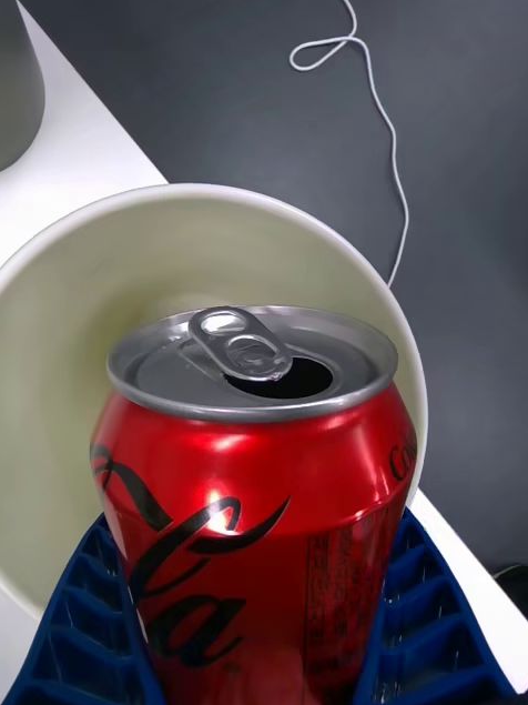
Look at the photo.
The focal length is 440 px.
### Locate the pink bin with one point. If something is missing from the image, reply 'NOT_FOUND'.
NOT_FOUND

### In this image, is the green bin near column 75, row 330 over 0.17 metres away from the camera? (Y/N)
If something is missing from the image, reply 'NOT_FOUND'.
Y.

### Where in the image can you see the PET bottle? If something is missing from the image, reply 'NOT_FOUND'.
NOT_FOUND

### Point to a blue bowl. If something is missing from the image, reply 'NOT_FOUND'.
NOT_FOUND

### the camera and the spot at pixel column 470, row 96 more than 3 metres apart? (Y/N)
N.

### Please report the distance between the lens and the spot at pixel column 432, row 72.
About 1.3 metres.

